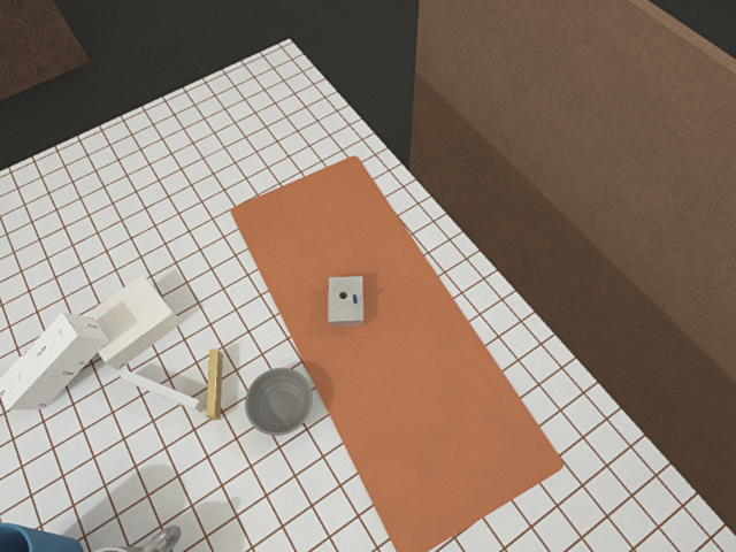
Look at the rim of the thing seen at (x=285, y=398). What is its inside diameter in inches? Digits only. 3
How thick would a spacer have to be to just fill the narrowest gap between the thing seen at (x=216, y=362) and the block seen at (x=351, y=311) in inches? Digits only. 6
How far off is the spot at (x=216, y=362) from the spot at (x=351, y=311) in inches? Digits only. 7
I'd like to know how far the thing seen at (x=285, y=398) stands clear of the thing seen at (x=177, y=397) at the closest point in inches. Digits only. 2
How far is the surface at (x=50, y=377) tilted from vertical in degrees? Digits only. 0
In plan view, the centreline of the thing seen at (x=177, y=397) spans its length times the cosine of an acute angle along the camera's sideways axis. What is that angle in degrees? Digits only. 22
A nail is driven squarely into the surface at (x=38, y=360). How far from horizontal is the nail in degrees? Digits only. 70
